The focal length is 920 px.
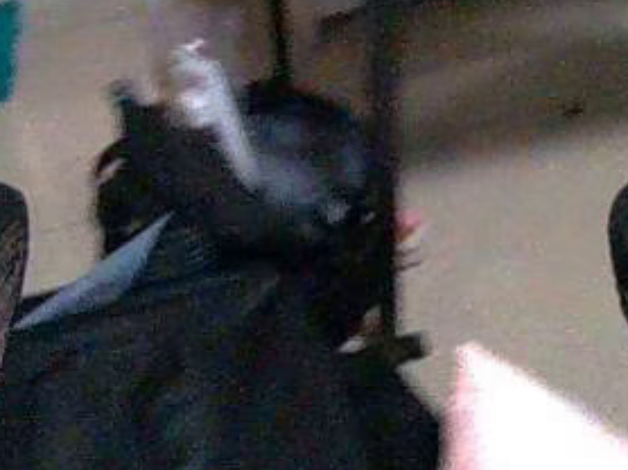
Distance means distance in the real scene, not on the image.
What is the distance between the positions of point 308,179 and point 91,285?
290 mm

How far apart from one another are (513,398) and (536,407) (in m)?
0.02

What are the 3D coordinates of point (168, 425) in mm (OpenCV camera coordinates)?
(-122, 157, 779)

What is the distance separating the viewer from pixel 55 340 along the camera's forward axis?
0.84m

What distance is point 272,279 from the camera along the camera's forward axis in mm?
869

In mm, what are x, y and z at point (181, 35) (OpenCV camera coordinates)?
(-141, -212, 958)

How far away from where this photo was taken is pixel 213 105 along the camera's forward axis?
3.076ft

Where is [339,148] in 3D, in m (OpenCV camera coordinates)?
(0.028, -0.100, 1.052)

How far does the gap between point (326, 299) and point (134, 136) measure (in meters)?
0.26

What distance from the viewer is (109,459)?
29.88 inches

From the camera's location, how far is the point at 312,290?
0.98 meters

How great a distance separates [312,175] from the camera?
102.8 centimetres

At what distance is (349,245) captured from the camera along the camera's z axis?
0.96 meters

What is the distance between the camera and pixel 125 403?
31.46 inches

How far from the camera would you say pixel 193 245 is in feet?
2.80

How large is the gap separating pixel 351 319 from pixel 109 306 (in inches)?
10.85
